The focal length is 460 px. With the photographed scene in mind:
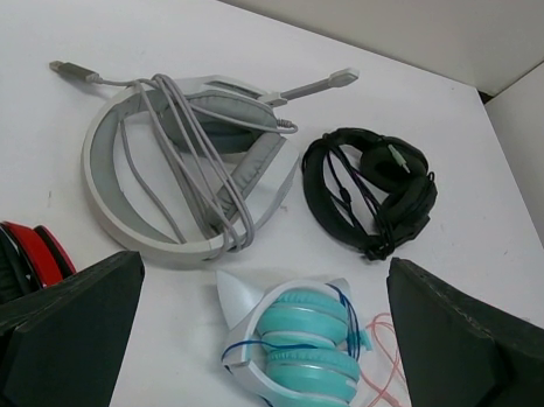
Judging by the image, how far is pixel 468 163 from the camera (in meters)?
0.792

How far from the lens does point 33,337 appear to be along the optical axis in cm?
8.7

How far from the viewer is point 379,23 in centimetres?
72.9

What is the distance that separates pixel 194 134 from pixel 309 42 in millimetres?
359

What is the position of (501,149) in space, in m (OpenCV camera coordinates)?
(0.446, -0.104, 0.881)

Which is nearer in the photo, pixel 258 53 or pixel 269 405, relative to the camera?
pixel 269 405

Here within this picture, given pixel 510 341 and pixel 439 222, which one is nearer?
pixel 510 341

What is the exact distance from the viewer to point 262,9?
666 mm

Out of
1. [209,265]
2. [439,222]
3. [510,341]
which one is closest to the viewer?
[510,341]

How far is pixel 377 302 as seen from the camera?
1.781 ft

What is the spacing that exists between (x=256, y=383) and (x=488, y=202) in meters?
0.574

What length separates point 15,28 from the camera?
0.457 meters

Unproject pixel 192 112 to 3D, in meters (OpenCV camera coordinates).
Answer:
(-0.072, -0.082, 0.419)

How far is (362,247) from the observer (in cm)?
54.5

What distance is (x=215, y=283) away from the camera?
0.445 metres

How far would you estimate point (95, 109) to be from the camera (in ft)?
1.518

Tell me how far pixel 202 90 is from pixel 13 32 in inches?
7.87

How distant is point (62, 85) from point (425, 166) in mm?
439

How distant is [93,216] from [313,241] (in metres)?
0.242

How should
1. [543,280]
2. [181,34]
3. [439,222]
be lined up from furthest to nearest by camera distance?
1. [543,280]
2. [439,222]
3. [181,34]

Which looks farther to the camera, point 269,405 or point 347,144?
point 347,144

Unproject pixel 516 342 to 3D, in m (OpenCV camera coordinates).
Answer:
(0.041, 0.023, 0.075)

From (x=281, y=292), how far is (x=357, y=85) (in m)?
0.428
